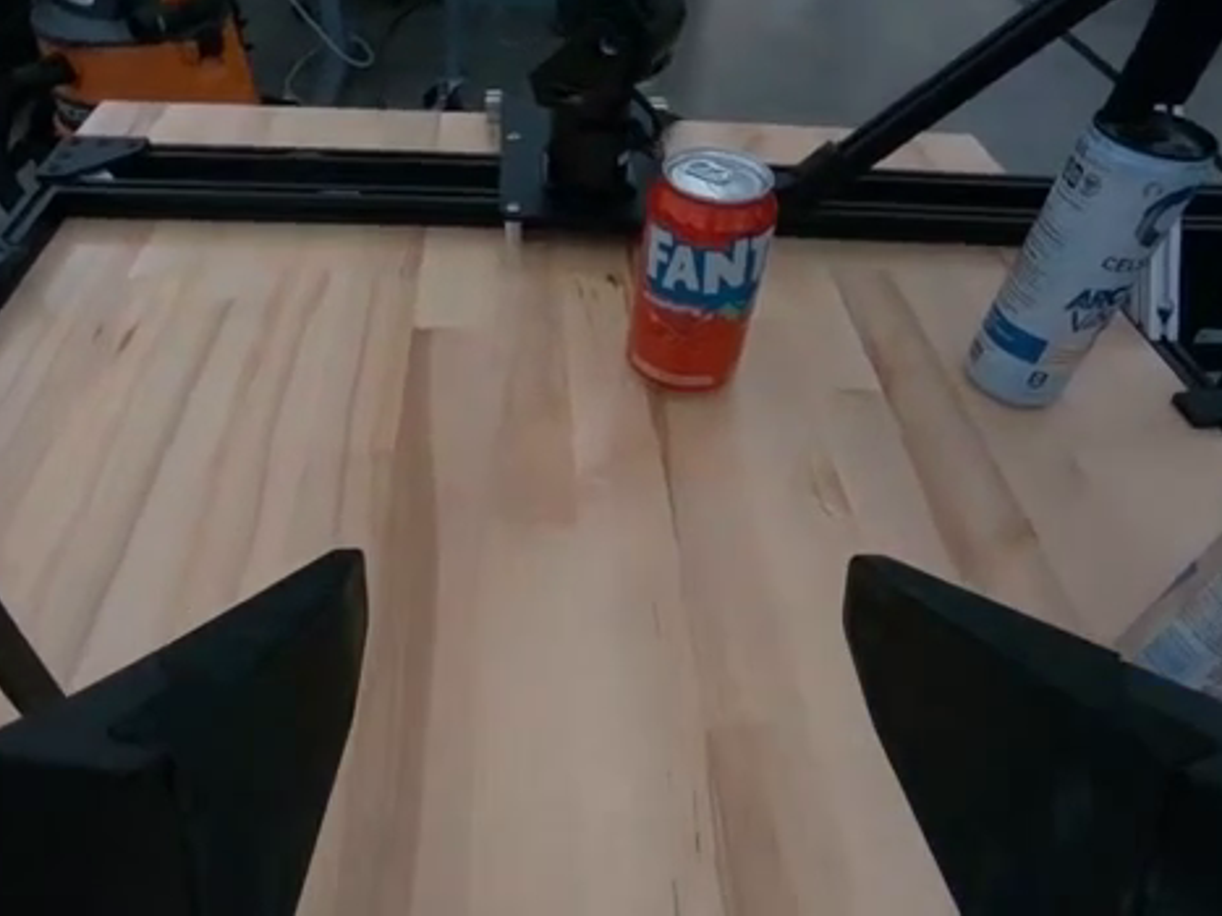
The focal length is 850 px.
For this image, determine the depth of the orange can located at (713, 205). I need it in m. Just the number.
0.40
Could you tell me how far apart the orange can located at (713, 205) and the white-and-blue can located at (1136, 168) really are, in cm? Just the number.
20
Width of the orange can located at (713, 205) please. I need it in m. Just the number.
0.06
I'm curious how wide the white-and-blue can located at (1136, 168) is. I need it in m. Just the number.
0.06
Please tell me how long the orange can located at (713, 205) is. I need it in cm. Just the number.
12
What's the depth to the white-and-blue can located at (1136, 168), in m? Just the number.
0.39
